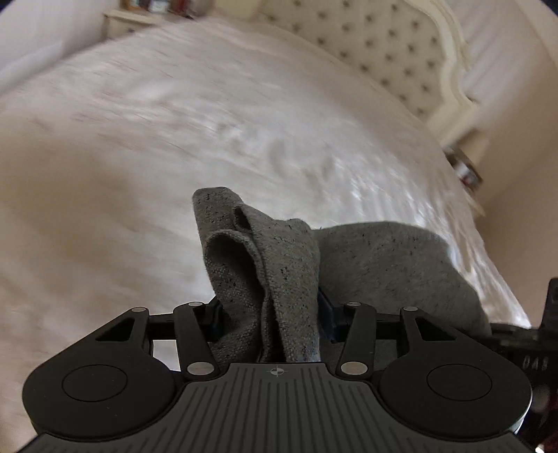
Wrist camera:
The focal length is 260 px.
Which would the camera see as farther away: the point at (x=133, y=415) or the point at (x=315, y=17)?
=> point at (x=315, y=17)
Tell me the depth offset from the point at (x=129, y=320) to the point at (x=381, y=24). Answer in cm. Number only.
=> 97.4
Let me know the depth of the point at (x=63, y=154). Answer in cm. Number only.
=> 25.2
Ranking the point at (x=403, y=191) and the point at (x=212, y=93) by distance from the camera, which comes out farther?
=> point at (x=403, y=191)
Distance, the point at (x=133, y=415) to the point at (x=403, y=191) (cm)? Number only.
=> 78.6
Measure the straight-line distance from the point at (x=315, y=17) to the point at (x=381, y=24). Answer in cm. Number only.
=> 39.2
